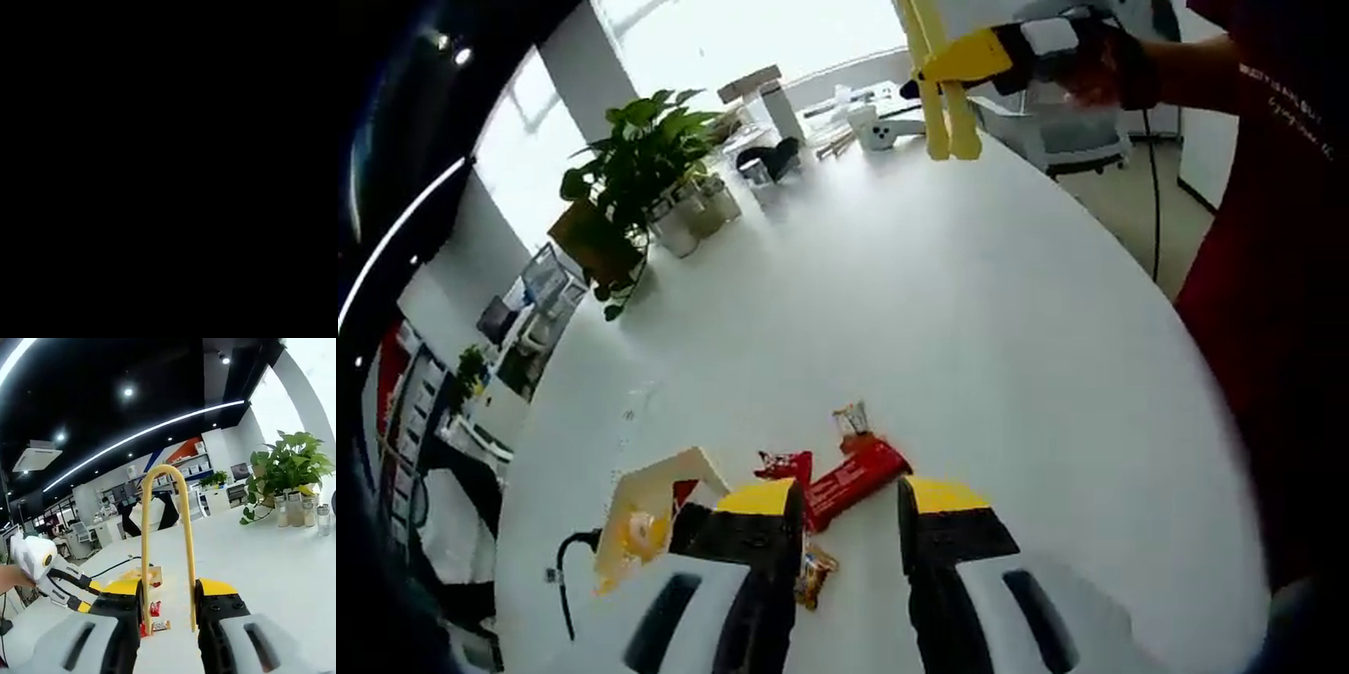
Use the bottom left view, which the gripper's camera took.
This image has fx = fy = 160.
Operator: what's the real distance the red packets seen at (154, 609) to the box seen at (158, 574)
Measure in centimeters. Use a full sentence.
Robot: The estimated distance from the box seen at (158, 574) to the red packets seen at (154, 609) is 16.1 centimetres.
Operator: Verify: the red packets seen at (154, 609) has smaller depth from the camera than the box seen at (158, 574).
Robot: Yes.
Operator: Which is closer: the spot at (76, 490), the spot at (122, 547)? Use a full sentence.
Robot: The nearer to the camera, of the spot at (76, 490) and the spot at (122, 547), is the spot at (122, 547).
Operator: Please report the distance between the lens and the spot at (164, 450). Measure in centimeters. Tell me briefly.
Robot: The camera depth at the spot at (164, 450) is 506.4 centimetres.
Operator: Is the spot at (146, 584) nearer to the point the photo was taken from than the spot at (246, 589)?
Robot: Yes.
Operator: camera to the spot at (202, 511) distance pls
Measure in centimeters. Tell me briefly.
Robot: The spot at (202, 511) is at a depth of 249.1 centimetres.
Operator: How far away does the spot at (66, 511) sit from the point where this was shot? Measure in centimeters. Use a full sentence.
Robot: In this image, the depth of the spot at (66, 511) is roughly 484.5 centimetres.
